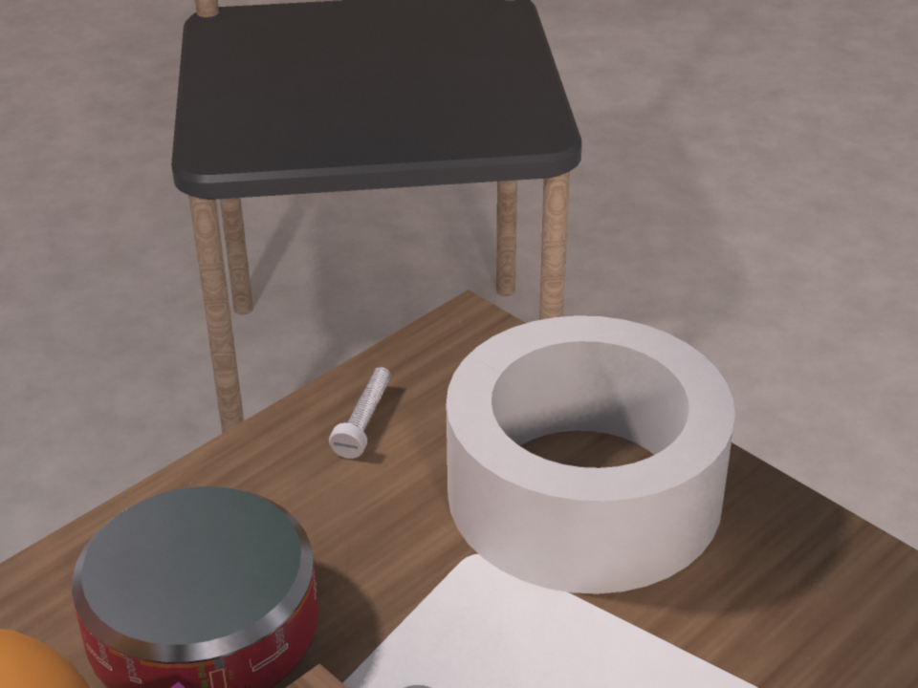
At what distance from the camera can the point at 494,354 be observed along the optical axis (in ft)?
1.955

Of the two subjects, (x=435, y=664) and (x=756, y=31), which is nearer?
(x=435, y=664)

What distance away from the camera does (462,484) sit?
1.856ft

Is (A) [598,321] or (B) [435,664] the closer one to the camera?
(B) [435,664]

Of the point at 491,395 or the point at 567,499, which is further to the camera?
the point at 491,395

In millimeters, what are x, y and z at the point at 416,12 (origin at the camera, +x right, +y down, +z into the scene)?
(-53, -412, 1847)

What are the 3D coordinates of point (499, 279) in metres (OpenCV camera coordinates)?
(0.059, -0.093, 2.140)

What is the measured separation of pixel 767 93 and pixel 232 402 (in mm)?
1316

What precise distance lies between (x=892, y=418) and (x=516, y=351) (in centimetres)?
144.4

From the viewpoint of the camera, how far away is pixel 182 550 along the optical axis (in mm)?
529

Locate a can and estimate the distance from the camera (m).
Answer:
(197, 592), 0.513 m

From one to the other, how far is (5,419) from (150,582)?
150.9cm

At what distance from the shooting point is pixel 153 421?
6.362 feet

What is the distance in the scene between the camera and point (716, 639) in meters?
0.540

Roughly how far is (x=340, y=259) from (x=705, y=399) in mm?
1688

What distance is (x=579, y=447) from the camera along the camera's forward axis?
624mm

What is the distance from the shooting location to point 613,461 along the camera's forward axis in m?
0.617

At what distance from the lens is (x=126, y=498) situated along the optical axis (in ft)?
1.974
